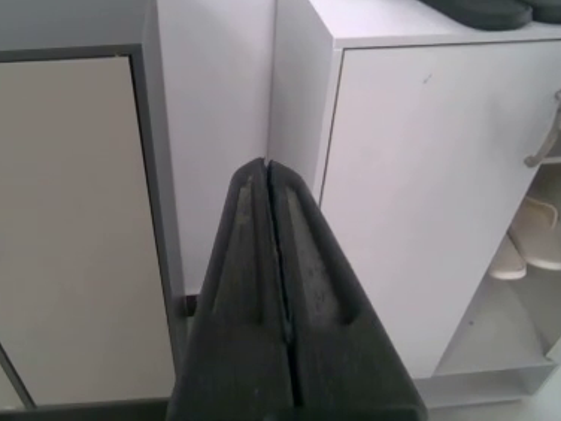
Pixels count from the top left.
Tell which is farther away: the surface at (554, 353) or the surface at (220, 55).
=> the surface at (554, 353)
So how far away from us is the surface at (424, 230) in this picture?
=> 622 millimetres
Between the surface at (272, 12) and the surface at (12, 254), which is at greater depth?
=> the surface at (272, 12)
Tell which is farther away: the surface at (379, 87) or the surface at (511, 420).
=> the surface at (511, 420)
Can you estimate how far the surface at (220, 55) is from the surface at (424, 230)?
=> 385 millimetres
